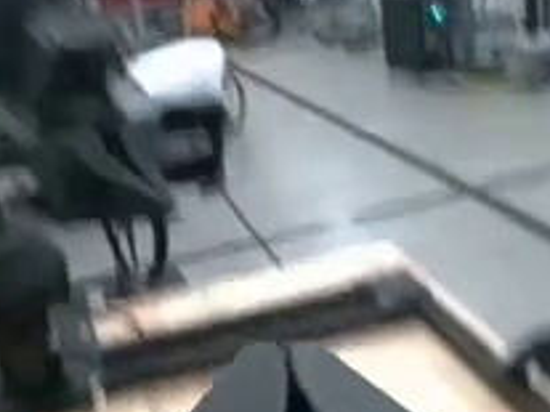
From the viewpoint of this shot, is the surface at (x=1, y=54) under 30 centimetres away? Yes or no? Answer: No.
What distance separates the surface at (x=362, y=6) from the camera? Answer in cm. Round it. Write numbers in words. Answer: Five hundred seventy-four centimetres.
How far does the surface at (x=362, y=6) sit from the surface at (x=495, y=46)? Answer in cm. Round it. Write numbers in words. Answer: Ninety-two centimetres.
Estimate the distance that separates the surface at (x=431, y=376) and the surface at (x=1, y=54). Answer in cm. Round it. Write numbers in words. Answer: Forty-six centimetres.
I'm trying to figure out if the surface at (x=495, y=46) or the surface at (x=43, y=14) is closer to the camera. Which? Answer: The surface at (x=43, y=14).
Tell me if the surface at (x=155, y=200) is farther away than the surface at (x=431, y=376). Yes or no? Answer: No.
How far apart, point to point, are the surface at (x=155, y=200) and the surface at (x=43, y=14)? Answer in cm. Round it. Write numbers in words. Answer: Thirteen centimetres.
